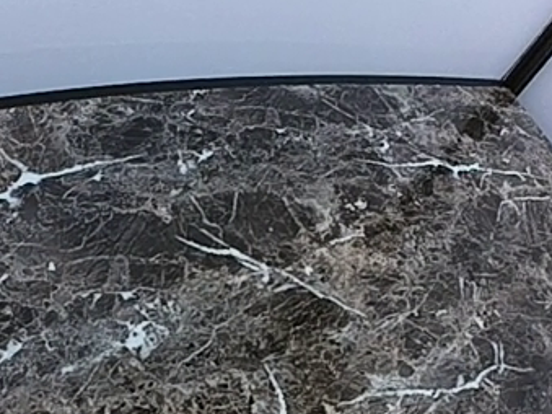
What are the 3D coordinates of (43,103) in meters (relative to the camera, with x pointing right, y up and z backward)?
(-0.212, 0.098, -0.478)

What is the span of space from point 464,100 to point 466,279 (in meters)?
0.335

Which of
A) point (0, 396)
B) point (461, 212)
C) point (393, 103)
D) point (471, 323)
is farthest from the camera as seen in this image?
point (393, 103)

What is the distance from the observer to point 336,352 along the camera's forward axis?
430 mm

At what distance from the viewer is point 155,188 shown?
464 mm

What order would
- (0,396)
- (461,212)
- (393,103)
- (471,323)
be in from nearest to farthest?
(0,396) → (471,323) → (461,212) → (393,103)

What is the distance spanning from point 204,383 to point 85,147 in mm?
228

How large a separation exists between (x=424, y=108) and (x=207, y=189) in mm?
356

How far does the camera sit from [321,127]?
0.597 metres

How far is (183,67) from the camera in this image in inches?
22.76

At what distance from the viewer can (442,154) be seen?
658 mm

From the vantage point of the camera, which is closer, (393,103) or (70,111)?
(70,111)

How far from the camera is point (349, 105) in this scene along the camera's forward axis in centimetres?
64.5

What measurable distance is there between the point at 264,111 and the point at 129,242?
225 millimetres

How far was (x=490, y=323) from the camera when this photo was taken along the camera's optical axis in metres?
0.515

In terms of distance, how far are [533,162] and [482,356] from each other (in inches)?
14.61

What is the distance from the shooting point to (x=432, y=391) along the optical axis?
1.447 feet

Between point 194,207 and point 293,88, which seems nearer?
point 194,207

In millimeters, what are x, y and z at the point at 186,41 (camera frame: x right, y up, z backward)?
(-90, 169, -550)

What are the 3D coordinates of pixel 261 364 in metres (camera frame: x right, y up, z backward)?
(-0.011, -0.115, -0.400)

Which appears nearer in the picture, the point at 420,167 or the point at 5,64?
the point at 5,64

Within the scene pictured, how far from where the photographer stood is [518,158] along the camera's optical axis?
28.79 inches

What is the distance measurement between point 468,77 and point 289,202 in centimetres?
50.4
